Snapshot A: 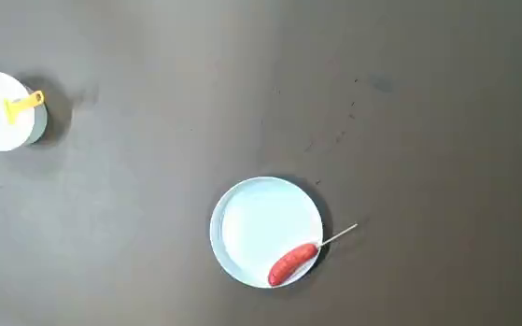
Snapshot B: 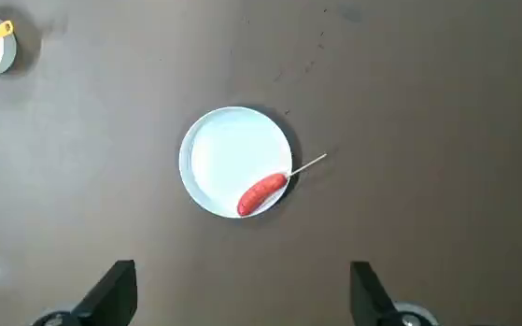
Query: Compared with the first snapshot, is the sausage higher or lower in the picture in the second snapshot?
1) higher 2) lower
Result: 1
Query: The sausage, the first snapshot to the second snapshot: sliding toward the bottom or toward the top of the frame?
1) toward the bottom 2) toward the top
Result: 2
